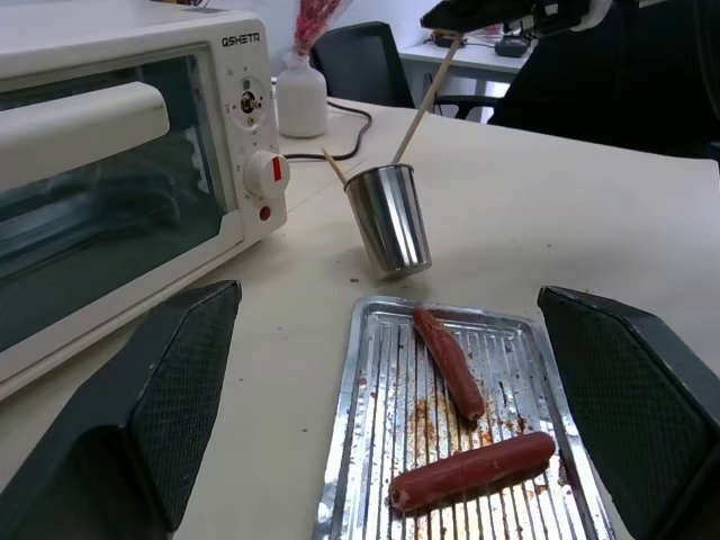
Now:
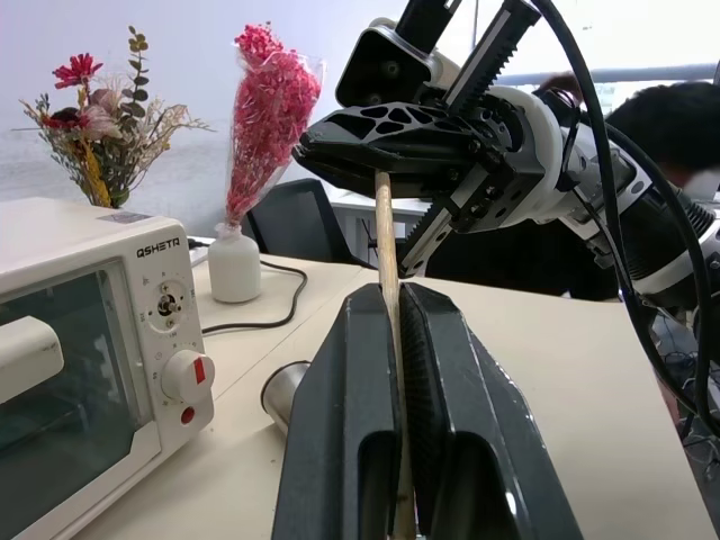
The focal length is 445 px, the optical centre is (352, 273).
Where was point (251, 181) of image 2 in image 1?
[321, 6]
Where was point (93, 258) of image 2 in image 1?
[184, 39]
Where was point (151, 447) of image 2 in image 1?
[235, 234]
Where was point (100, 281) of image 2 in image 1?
[190, 68]
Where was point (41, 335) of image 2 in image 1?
[152, 95]
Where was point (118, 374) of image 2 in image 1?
[206, 163]
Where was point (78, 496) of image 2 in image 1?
[180, 260]
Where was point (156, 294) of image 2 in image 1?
[239, 88]
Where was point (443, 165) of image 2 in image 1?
out of view
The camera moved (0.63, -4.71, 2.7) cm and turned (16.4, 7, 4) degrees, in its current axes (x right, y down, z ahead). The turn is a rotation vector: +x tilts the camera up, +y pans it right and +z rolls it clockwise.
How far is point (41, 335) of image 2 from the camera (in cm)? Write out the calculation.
Same point in image 1: (152, 95)
Lens distortion: small
With the camera's turn undone = (152, 95) rotated by (-16.4, -7, -4) degrees = (91, 240)
Shift in y = 240 − 335 = -95 px
Pixels from centre = 240 − 273 = -33 px
Depth = (focal length × move down − pixels from centre × move ahead) ÷ shift = (445 × (-4.71) − (-33) × 2.7) ÷ (-95) = (-2095.95 − (-89.1)) ÷ (-95) = -2006.85 ÷ (-95) = 21.1 cm
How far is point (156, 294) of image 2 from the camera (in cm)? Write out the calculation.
Same point in image 1: (239, 88)
Lens distortion: small
With the camera's turn undone = (239, 88) rotated by (-16.4, -7, -4) degrees = (181, 230)
Shift in y = 230 − 294 = -64 px
Pixels from centre = 230 − 273 = -43 px
Depth = (focal length × move down − pixels from centre × move ahead) ÷ shift = (445 × (-4.71) − (-43) × 2.7) ÷ (-64) = (-2095.95 − (-116.1)) ÷ (-64) = -1979.85 ÷ (-64) = 30.9 cm
